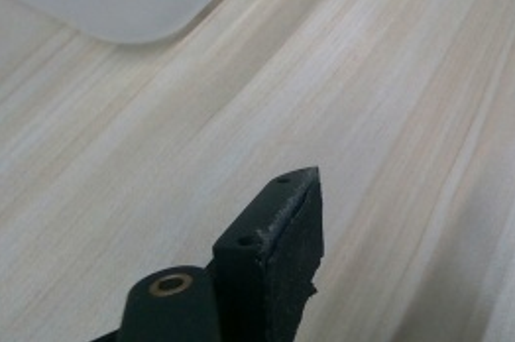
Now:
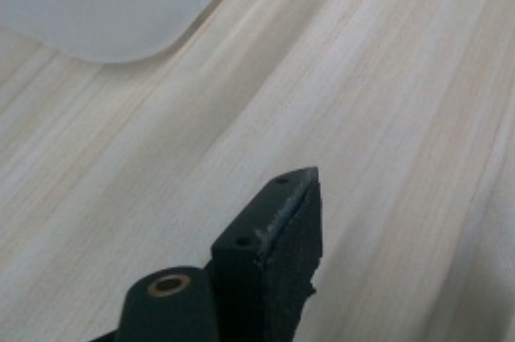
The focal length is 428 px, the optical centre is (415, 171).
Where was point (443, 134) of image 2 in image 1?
[421, 122]
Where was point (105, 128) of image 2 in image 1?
[114, 100]
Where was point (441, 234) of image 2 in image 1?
[413, 211]
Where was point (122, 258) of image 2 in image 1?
[121, 214]
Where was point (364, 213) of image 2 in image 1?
[343, 188]
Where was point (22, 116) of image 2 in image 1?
[42, 86]
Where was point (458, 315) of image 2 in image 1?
[424, 284]
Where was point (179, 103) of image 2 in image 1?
[183, 82]
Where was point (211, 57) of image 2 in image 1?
[214, 44]
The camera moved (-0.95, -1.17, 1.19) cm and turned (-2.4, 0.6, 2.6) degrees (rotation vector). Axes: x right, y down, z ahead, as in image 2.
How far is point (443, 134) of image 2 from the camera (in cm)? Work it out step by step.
Same point in image 1: (421, 122)
Lens distortion: small
Corrected for the turn = (421, 122) rotated by (2.4, -0.6, -2.6) degrees = (414, 104)
Shift in y = 104 − 134 = -30 px
Pixels from centre = 104 − 171 = -67 px
Depth = (focal length × move down − pixels from centre × move ahead) ÷ shift = (428 × (-1.17) − (-67) × 1.19) ÷ (-30) = (-500.76 − (-79.73)) ÷ (-30) = -421.03 ÷ (-30) = 14.0 cm
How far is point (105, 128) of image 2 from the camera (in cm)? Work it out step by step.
Same point in image 1: (114, 100)
Lens distortion: small
Corrected for the turn = (114, 100) rotated by (2.4, -0.6, -2.6) degrees = (102, 95)
Shift in y = 95 − 128 = -33 px
Pixels from centre = 95 − 171 = -76 px
Depth = (focal length × move down − pixels from centre × move ahead) ÷ shift = (428 × (-1.17) − (-76) × 1.19) ÷ (-33) = (-500.76 − (-90.44)) ÷ (-33) = -410.32 ÷ (-33) = 12.4 cm
